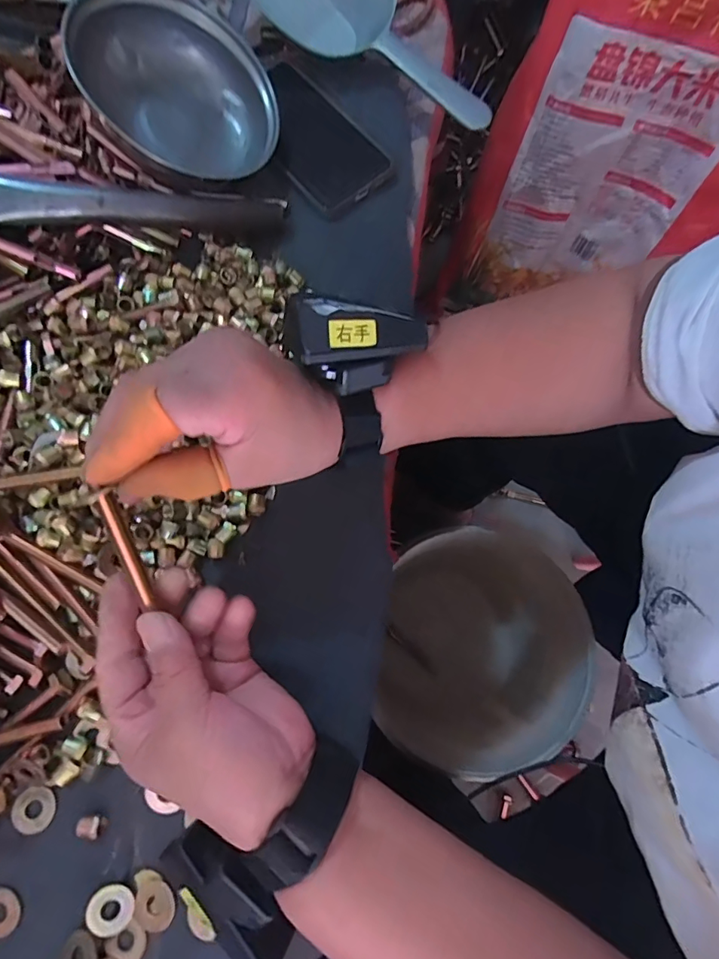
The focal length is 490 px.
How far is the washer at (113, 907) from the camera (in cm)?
27.8
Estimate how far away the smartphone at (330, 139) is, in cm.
42.2
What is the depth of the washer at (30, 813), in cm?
29.7
